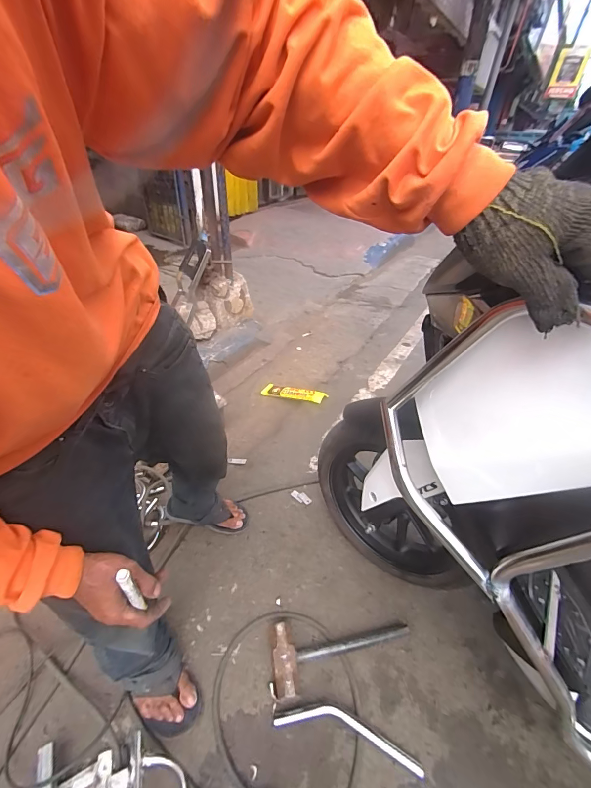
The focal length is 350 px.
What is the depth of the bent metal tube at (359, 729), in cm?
71.1
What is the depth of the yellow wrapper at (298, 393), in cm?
168.1
